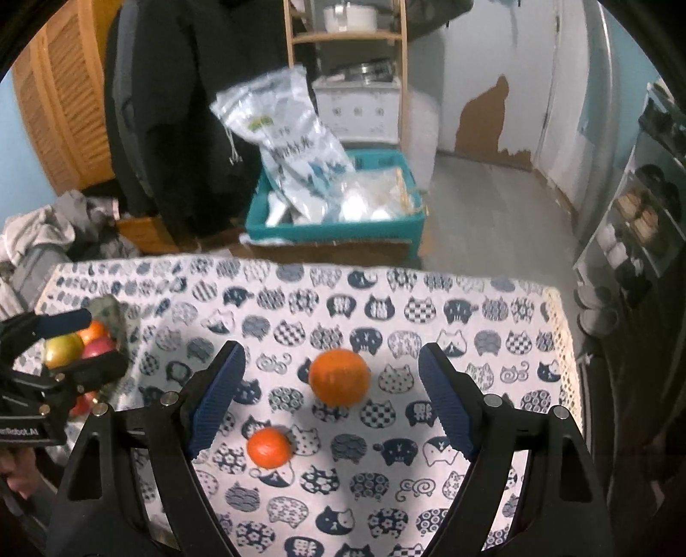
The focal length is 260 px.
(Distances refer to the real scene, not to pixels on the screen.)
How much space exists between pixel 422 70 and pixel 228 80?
2.237 ft

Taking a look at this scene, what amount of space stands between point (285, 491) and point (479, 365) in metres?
0.272

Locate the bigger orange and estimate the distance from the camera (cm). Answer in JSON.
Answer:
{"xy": [339, 377], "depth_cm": 25.2}

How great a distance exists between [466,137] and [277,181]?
1.319 metres

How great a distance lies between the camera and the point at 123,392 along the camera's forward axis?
0.846 ft

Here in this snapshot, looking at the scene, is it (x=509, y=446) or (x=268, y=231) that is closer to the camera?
(x=509, y=446)

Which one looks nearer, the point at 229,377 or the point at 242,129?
the point at 229,377

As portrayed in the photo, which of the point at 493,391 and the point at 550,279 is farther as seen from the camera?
the point at 550,279

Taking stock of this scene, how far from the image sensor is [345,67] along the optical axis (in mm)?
609

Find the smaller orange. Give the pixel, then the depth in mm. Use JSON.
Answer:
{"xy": [269, 447], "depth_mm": 216}

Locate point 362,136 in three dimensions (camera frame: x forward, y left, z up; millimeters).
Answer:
(632, -83, 375)

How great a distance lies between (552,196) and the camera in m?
1.104

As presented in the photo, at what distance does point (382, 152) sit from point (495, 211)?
2.451 feet

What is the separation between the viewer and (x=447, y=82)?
3.362ft

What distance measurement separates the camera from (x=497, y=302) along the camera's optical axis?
30.7cm

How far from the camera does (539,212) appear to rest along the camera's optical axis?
3.339 feet

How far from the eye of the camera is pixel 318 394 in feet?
0.842

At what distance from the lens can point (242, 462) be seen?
234mm

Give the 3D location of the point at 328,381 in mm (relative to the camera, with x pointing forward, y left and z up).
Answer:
(252, 3, -105)
